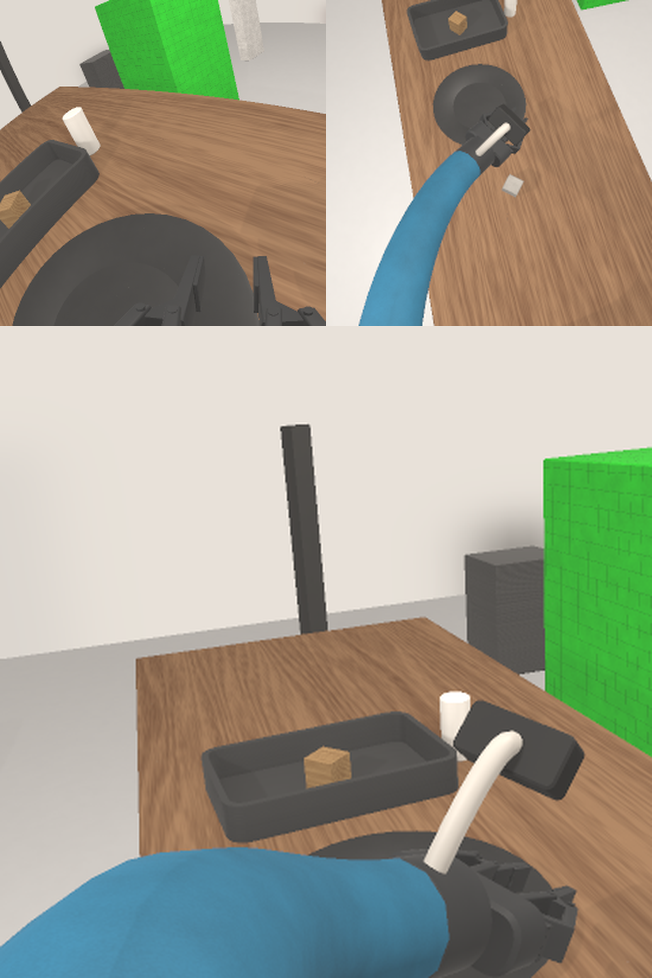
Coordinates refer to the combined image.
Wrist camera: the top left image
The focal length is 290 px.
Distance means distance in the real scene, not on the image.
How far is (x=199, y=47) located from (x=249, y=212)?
1.55m

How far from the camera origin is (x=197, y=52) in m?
1.62

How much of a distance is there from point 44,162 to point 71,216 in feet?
0.60

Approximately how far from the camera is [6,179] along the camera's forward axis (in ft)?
1.49

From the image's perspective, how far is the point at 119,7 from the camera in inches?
59.91

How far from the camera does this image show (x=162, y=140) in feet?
1.40

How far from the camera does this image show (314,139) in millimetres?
308

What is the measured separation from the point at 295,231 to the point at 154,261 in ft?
0.43

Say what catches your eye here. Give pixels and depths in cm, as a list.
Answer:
- cube [12,208]: 37.2 cm
- plate [122,280]: 25.1 cm
- tray [28,224]: 33.9 cm
- cylinder [81,131]: 45.1 cm

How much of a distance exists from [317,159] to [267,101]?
201.3 cm

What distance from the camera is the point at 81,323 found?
0.23 metres

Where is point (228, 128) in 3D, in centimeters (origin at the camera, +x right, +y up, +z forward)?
(9.0, 4.8, 39.1)

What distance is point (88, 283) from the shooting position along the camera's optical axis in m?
0.26

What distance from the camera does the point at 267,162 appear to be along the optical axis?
307 millimetres

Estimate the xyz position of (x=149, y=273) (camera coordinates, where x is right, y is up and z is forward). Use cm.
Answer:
(-1.5, -9.7, 24.6)

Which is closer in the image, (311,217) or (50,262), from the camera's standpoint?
(311,217)
